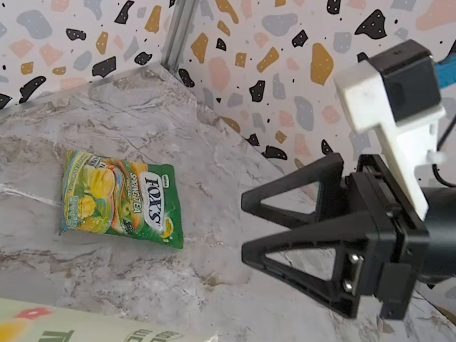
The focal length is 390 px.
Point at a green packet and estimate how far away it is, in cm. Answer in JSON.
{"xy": [120, 195], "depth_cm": 50.8}
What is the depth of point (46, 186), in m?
0.524
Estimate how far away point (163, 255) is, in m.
0.513
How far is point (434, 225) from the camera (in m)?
0.243
